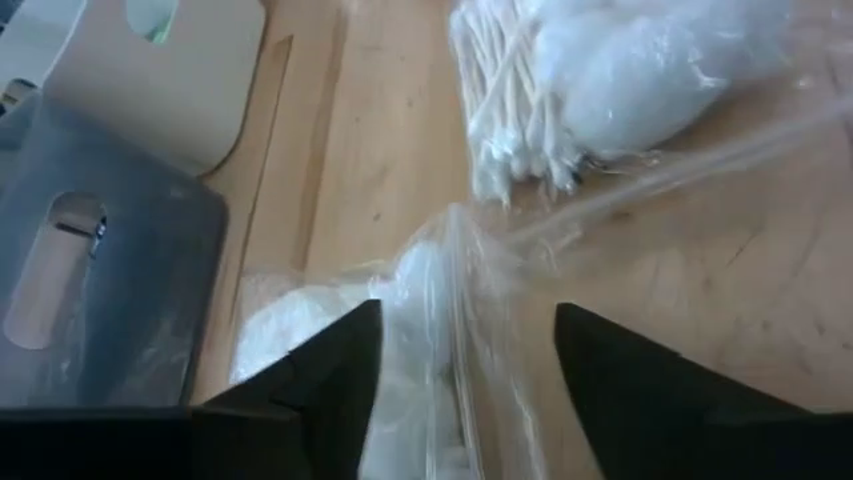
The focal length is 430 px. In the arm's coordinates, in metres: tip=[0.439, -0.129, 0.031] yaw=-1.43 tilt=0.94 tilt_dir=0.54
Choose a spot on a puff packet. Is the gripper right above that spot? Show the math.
Puff packet: pixel (433, 314)
Spot straight below the gripper: (492, 334)
Gap right in the picture ≈ -0.014 m
Gap up in the picture ≈ 0.006 m
Picture right, in the arm's axes = (cos(yaw), sin(yaw)) = (cos(-1.43), sin(-1.43)) = (0.140, -0.990)
Picture up, in the arm's axes = (-sin(yaw), cos(yaw)) = (0.990, 0.140)
Move = gap right × picture right + gap up × picture up = -0.014 × (0.140, -0.990) + 0.006 × (0.990, 0.140) = (0.004, 0.015) m
Goal = tip + move = (0.439, -0.129) + (0.004, 0.015) = (0.443, -0.114) m
Distance to move = √(0.004² + 0.015²) = 0.016 m
Lined up (within 0.02 m)? 0.016 < 0.02, so yes
